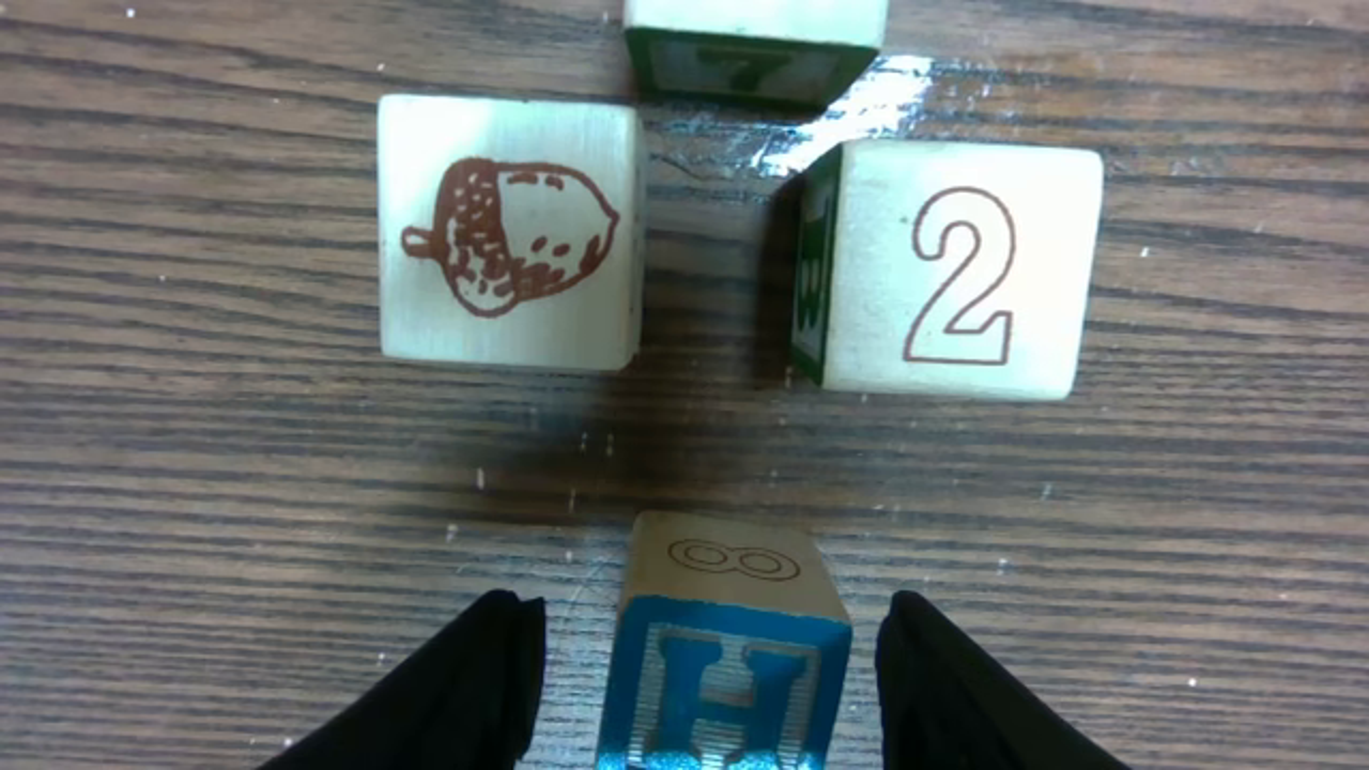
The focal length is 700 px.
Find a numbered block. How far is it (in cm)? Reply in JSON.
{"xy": [734, 623], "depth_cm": 8.5}
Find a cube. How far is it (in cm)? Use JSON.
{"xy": [948, 236], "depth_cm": 7.9}
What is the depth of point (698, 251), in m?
0.109
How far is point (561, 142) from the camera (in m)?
0.078
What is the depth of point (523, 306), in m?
0.081
